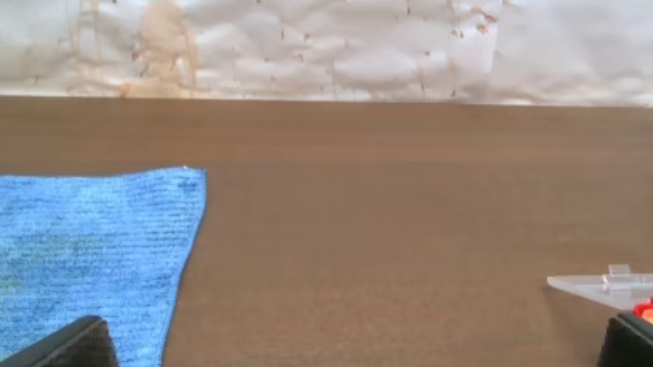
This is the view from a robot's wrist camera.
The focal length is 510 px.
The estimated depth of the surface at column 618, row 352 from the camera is 8.5 centimetres.
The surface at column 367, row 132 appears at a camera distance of 54.7 centimetres.
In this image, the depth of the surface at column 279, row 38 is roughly 57.4 centimetres.
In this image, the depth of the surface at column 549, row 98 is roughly 63.9 centimetres.
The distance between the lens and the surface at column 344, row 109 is 59.2 centimetres.
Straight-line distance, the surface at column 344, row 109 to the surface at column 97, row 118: 27.0 centimetres.
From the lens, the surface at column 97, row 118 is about 54.0 centimetres away.
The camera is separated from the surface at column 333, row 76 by 60.1 centimetres.
